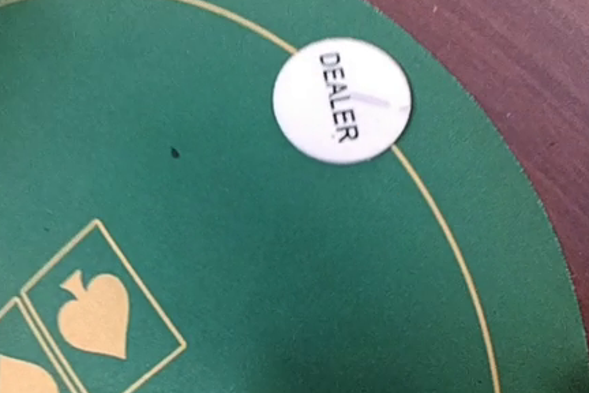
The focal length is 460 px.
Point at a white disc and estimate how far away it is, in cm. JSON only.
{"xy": [340, 93], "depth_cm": 15.4}
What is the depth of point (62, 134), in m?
0.162
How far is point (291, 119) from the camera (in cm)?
15.4
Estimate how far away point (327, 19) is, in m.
0.164
